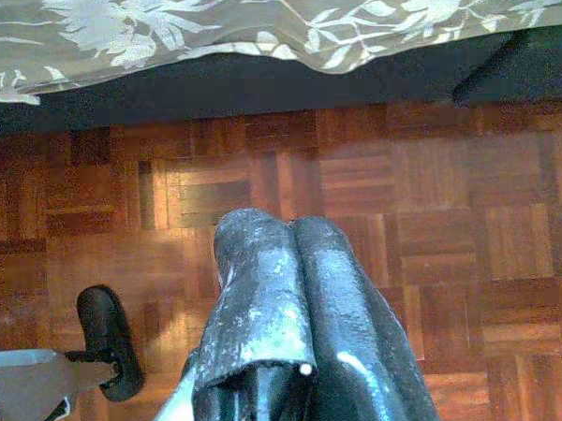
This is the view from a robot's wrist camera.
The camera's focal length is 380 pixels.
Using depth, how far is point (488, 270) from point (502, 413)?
Estimated: 256 mm.

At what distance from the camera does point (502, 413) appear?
679 mm, roughly.

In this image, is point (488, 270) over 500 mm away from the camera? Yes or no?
Yes

